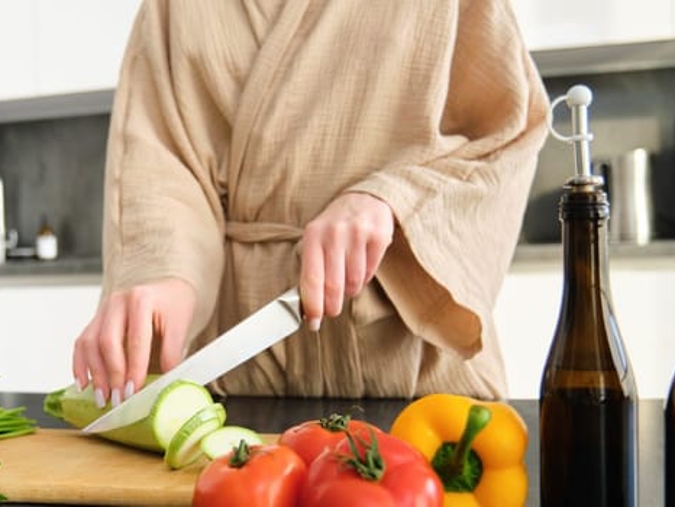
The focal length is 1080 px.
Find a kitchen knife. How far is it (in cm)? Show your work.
Pixel: (213, 358)
Opposite edges: (83, 430), (297, 306)
Size in pixels = √((297 - 83)² + (430 - 306)²) = 247 px
True size ≈ 18.8 cm
Depth = focal length · true size / size in pixels = 1080 · 18.8 / 247 = 82.2 cm
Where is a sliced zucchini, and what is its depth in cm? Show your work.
Pixel: (136, 430)
Opposite edges: (45, 412), (223, 417)
Size in pixels = √((223 - 45)² + (417 - 412)²) = 178 px
True size ≈ 12.9 cm
Depth = focal length · true size / size in pixels = 1080 · 12.9 / 178 = 78.3 cm
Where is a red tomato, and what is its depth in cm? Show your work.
Pixel: (323, 435)
Opposite edges: (277, 442), (374, 425)
Size in pixels = √((374 - 277)² + (442 - 425)²) = 98 px
True size ≈ 6.2 cm
Depth = focal length · true size / size in pixels = 1080 · 6.2 / 98 = 68.3 cm
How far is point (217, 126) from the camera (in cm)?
102.0
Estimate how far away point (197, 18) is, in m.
0.999
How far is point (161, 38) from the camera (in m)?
1.020
